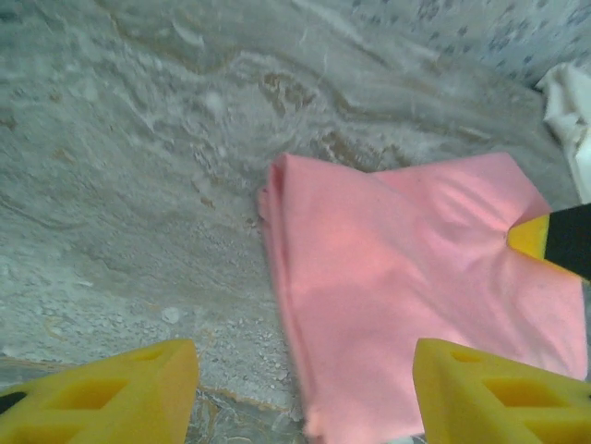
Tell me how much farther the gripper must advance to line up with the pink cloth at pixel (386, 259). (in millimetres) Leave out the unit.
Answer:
160
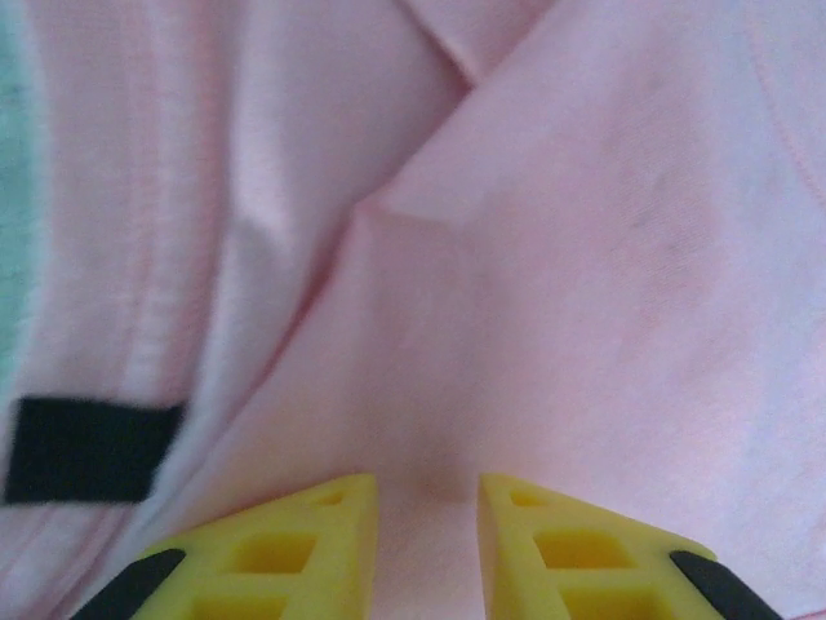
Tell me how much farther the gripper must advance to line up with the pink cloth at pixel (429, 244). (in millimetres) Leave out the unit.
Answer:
17
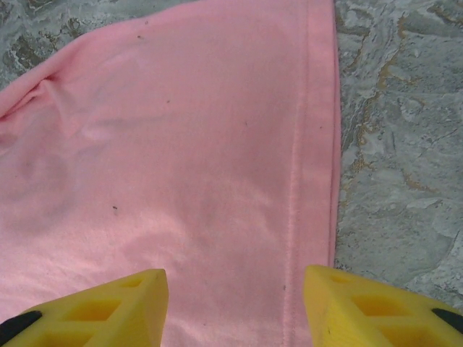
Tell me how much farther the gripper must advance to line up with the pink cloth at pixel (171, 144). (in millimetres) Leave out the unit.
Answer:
125
